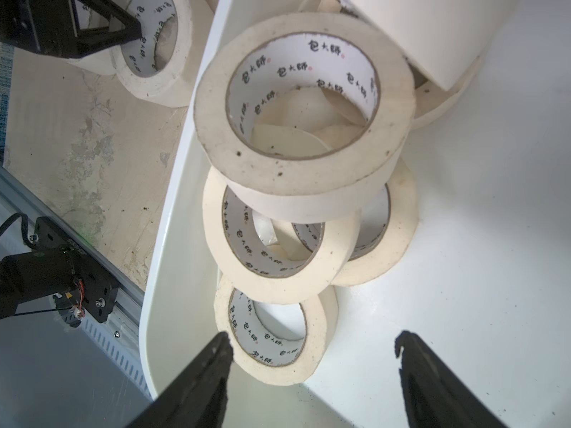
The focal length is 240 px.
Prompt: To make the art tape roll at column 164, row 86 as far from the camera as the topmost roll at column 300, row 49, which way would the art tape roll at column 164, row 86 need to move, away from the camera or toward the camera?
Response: toward the camera

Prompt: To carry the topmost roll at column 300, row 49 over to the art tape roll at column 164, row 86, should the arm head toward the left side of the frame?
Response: yes

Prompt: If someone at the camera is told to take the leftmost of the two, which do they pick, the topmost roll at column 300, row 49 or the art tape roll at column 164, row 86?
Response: the art tape roll

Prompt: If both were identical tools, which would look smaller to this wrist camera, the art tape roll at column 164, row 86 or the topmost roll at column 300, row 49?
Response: the art tape roll

